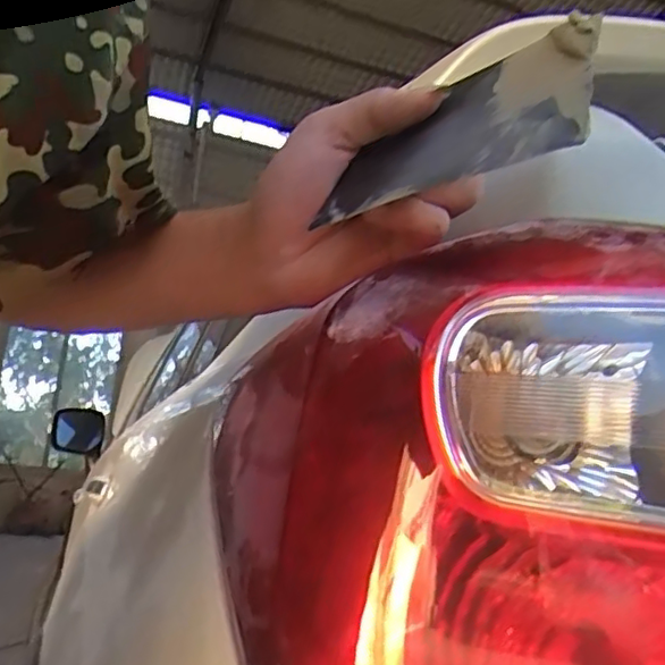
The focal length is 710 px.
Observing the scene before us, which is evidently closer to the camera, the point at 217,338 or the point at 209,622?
the point at 209,622

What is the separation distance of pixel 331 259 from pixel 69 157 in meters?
0.125

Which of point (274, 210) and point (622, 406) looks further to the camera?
point (274, 210)

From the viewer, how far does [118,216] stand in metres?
0.347

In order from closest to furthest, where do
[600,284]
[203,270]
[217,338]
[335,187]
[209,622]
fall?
1. [600,284]
2. [209,622]
3. [335,187]
4. [203,270]
5. [217,338]

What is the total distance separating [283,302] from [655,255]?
0.173 metres

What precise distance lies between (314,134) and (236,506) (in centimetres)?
17.9

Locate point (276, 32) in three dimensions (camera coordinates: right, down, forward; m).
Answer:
(-0.163, -0.870, 2.058)

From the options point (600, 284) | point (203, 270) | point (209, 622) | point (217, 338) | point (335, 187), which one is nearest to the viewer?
point (600, 284)

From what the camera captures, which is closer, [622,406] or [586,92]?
[586,92]

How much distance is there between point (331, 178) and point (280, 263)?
0.048 metres

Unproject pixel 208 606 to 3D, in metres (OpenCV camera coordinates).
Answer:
(-0.053, 0.117, 0.298)

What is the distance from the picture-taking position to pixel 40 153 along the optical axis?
290 mm

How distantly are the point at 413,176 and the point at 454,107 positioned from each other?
41 mm

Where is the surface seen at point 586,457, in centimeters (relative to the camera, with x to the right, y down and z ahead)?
(10.6, 5.3, 29.6)

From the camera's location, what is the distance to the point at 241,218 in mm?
362

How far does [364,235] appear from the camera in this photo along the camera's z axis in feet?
1.104

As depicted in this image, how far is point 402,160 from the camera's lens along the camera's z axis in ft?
0.996

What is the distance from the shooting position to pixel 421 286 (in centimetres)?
25.6

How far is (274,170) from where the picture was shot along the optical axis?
345 millimetres

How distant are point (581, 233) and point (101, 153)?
0.672 feet

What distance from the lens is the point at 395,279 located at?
0.864 feet

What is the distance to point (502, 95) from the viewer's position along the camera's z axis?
28.8 cm
